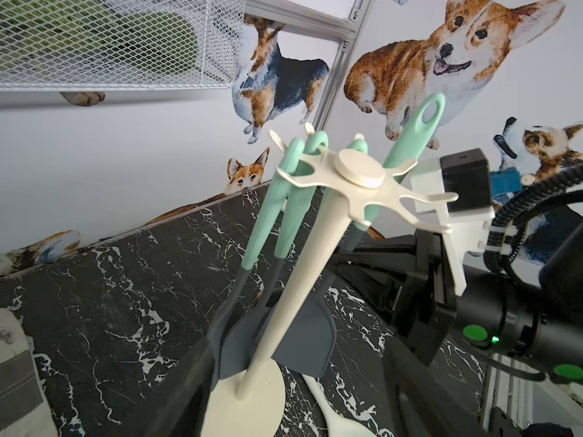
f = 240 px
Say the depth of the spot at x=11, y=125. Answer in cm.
31.3 centimetres or so.
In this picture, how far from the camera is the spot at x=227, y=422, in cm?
Around 36.0 centimetres.
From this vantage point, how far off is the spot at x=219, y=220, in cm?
The camera is 60.9 centimetres from the spot at x=219, y=220.
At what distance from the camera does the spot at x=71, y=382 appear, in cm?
34.6 centimetres, roughly.
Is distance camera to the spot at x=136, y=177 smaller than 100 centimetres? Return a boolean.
true
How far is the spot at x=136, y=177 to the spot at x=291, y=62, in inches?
16.4 inches or so.
